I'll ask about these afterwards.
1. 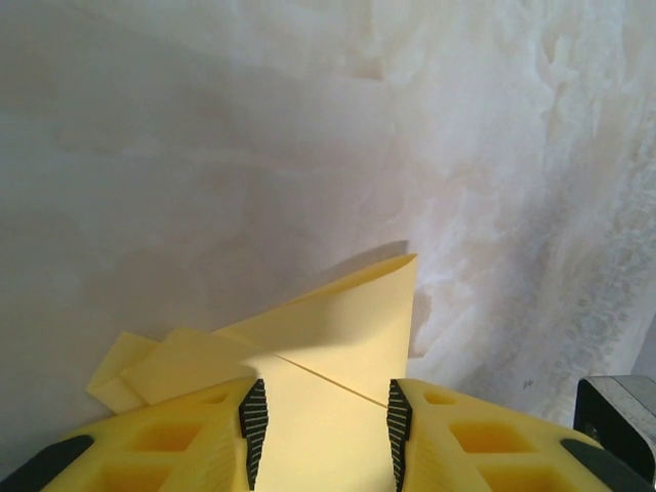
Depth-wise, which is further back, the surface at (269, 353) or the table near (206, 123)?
The surface at (269, 353)
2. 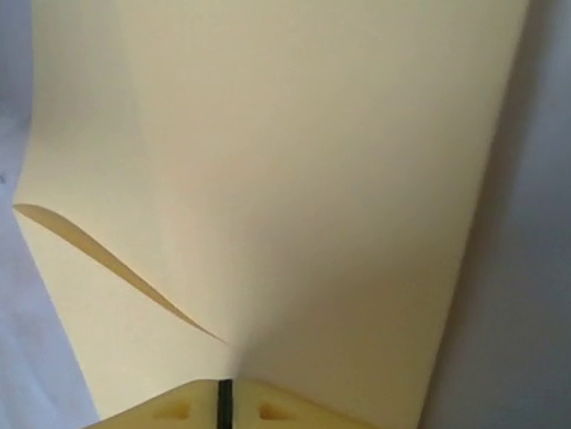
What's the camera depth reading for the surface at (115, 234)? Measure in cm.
Roughly 11.1 cm
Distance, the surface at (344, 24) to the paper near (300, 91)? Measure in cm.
Roughly 1.0 cm
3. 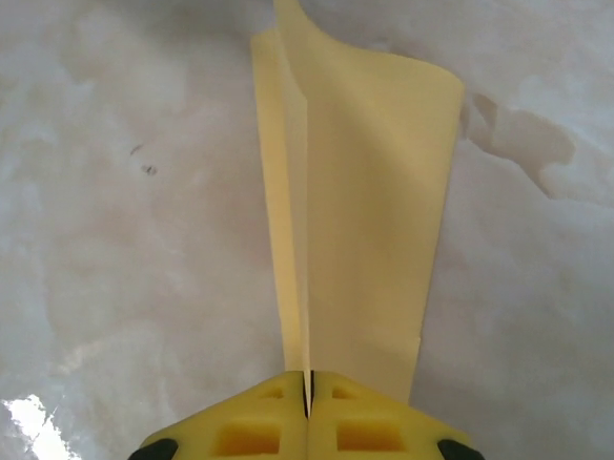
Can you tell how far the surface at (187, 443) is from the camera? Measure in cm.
Roughly 6.2 cm
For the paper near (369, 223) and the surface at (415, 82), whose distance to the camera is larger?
The surface at (415, 82)
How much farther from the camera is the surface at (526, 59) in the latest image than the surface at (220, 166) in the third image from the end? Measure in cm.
8.8 cm
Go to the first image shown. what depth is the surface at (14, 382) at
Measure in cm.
Roughly 6.0 cm
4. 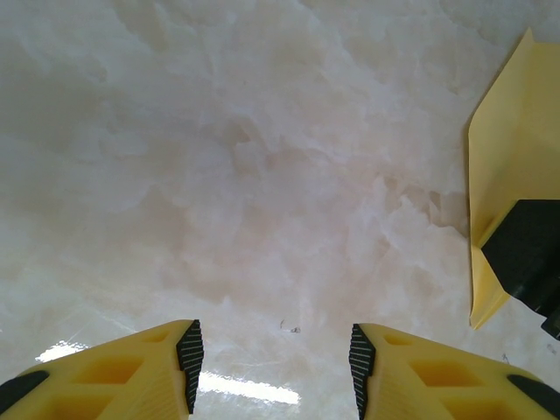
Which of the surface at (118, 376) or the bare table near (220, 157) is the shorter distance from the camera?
The surface at (118, 376)
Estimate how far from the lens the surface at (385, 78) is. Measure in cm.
Roughly 19.9 cm
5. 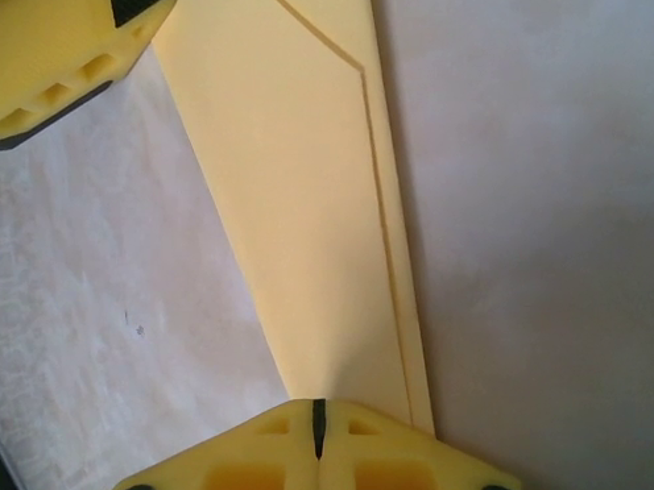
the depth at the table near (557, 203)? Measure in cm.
Roughly 6.2 cm
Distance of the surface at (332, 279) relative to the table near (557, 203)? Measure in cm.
Roughly 4.0 cm
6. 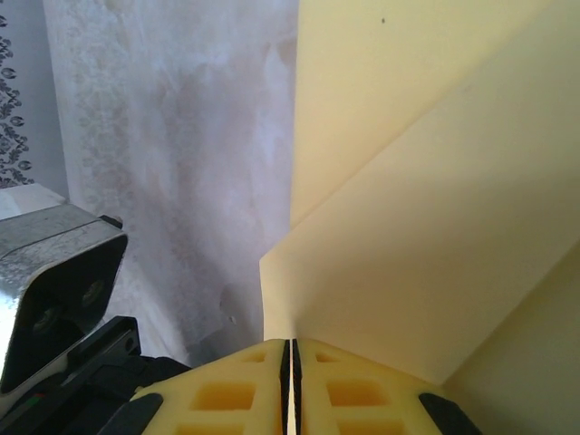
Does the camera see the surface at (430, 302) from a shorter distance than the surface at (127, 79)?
Yes
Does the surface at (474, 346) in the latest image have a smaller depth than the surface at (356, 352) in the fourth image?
Yes
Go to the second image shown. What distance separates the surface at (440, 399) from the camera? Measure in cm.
Roughly 7.4 cm
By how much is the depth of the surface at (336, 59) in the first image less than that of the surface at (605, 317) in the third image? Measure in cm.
4.3 cm
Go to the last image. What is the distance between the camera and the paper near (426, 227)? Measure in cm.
Roughly 6.8 cm
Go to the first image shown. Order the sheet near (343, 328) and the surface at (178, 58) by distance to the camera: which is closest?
The surface at (178, 58)
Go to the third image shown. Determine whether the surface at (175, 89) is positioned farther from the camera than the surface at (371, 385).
Yes
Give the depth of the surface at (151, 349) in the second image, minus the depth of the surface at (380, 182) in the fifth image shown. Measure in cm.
3.3 cm
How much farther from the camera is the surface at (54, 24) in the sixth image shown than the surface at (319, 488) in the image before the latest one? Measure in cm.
30.5 cm
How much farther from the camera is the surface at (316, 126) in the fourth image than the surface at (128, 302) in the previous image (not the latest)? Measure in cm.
2.7 cm
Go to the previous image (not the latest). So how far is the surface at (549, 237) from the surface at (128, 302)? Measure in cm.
Roughly 13.2 cm
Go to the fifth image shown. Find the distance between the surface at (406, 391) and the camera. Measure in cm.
Roughly 8.1 cm
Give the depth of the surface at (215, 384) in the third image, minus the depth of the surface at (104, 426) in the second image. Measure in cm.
4.0 cm
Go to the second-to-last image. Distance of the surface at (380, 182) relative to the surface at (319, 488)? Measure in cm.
Roughly 4.3 cm
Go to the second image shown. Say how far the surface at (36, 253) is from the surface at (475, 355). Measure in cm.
Roughly 10.3 cm
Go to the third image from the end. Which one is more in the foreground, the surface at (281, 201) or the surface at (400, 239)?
The surface at (281, 201)
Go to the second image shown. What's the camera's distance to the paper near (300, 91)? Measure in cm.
Roughly 7.7 cm
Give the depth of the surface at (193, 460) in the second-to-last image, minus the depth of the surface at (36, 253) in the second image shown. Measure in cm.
-6.4 cm
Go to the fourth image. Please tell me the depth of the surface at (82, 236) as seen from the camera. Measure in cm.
Roughly 15.0 cm
